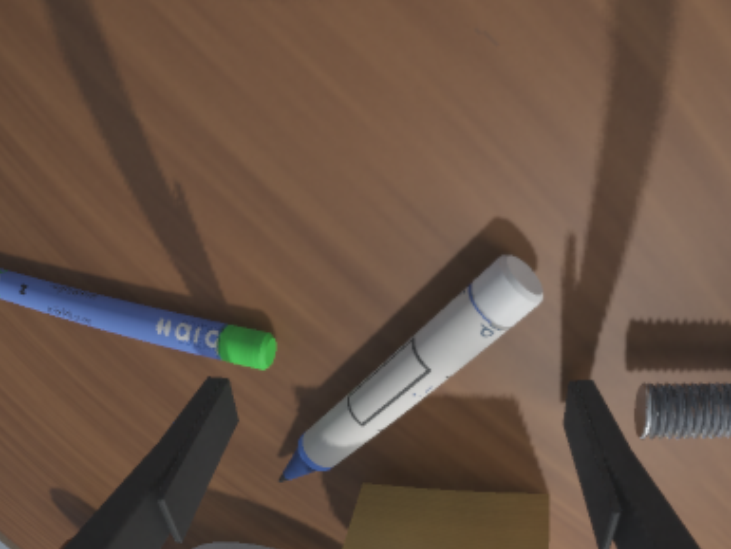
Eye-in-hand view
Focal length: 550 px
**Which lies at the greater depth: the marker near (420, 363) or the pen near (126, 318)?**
the pen

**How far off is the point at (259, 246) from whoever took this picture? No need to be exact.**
115 mm

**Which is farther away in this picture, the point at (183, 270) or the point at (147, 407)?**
the point at (147, 407)

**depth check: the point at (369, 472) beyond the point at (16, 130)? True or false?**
true

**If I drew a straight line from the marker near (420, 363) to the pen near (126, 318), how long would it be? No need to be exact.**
73 mm

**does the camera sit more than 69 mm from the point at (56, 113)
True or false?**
true

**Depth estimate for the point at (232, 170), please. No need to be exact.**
108 mm

